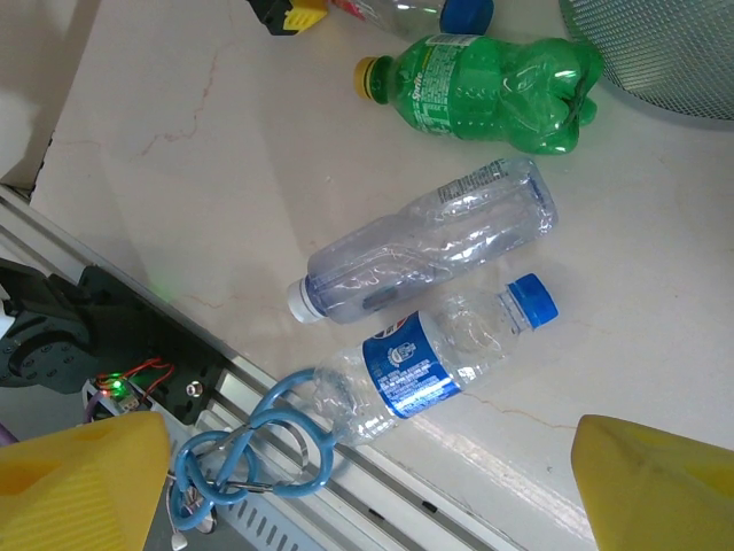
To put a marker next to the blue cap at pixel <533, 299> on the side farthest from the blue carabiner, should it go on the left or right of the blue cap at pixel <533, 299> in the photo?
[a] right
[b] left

a

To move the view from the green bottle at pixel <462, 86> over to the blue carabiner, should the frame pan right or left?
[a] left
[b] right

a

